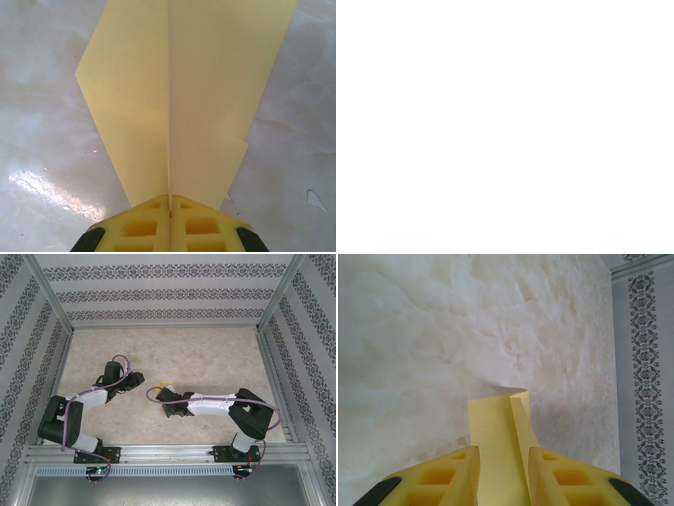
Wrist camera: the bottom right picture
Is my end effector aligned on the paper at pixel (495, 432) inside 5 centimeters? no
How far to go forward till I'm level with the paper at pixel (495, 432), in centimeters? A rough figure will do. Estimated 10 centimeters.
